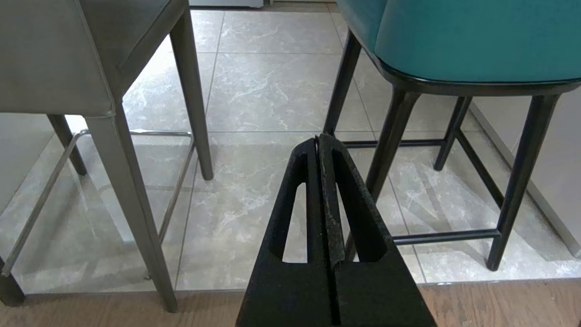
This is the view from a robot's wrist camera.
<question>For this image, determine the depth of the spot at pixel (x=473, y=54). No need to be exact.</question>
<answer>532 millimetres</answer>
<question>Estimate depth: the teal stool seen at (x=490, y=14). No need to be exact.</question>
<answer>485 millimetres</answer>
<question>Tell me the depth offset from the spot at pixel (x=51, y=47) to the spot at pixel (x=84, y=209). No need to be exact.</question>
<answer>632 millimetres</answer>
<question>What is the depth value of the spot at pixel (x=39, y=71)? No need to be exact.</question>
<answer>460 millimetres</answer>
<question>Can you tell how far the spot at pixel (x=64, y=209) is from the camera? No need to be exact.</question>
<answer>1067 millimetres</answer>
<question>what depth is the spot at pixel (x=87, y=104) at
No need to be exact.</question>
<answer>493 millimetres</answer>
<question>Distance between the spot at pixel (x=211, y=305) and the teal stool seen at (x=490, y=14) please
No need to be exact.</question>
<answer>791 millimetres</answer>
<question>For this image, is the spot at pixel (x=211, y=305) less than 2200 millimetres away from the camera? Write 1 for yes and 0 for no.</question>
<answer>1</answer>
